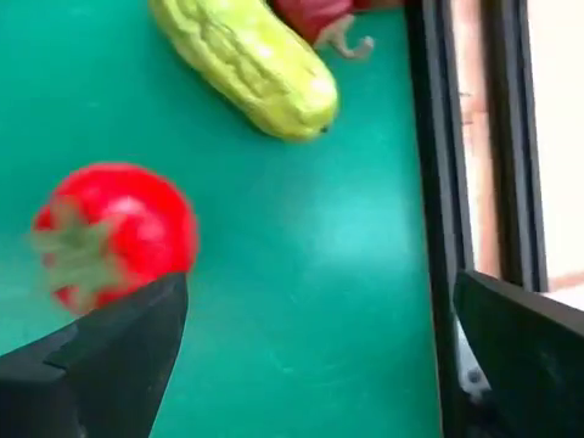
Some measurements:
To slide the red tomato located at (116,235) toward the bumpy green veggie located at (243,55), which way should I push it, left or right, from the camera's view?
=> right
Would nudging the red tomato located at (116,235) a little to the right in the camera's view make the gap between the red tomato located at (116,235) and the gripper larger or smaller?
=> smaller
